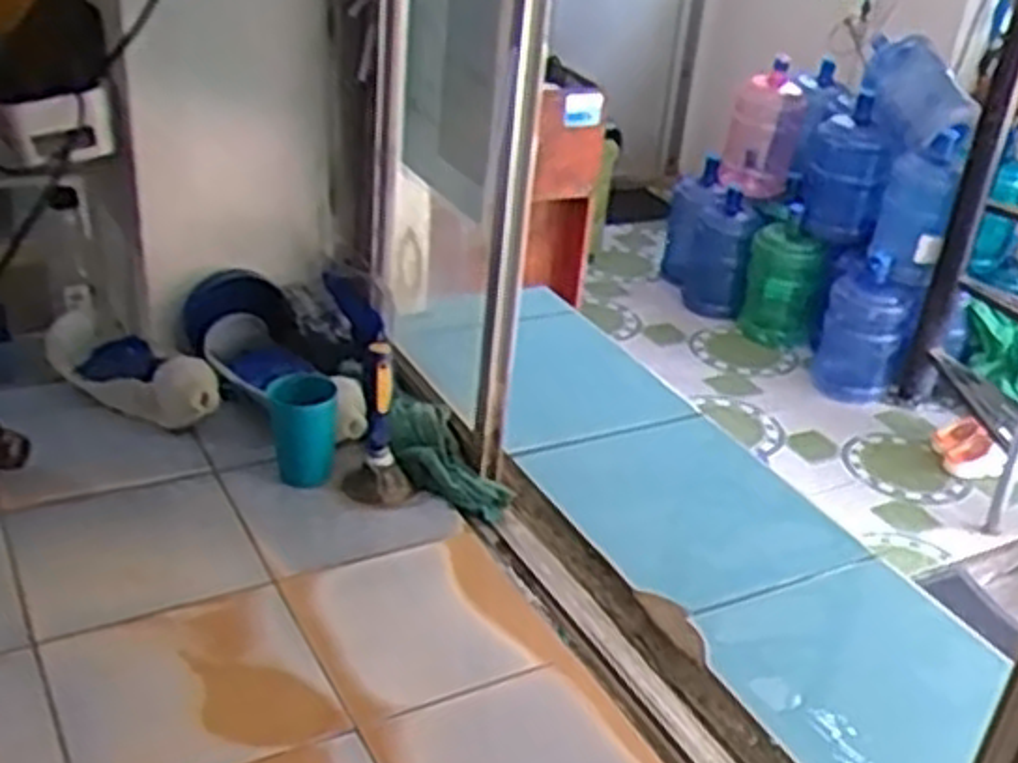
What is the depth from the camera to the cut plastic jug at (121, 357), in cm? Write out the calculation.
Opposite edges: (55, 318), (211, 414)
Physical size parallel to the image plane ≈ 20.4 cm
Apparent size = √((211 - 55)² + (414 - 318)²) = 183 px
Focal length ≈ 1120 px
Distance from the camera = focal length · physical size / apparent size = 1120 · 20.4 / 183 = 124.9 cm
